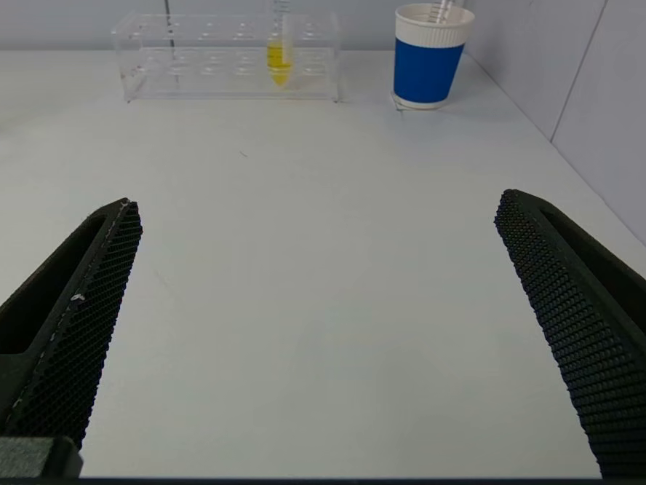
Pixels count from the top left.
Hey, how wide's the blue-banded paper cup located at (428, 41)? 62 millimetres.
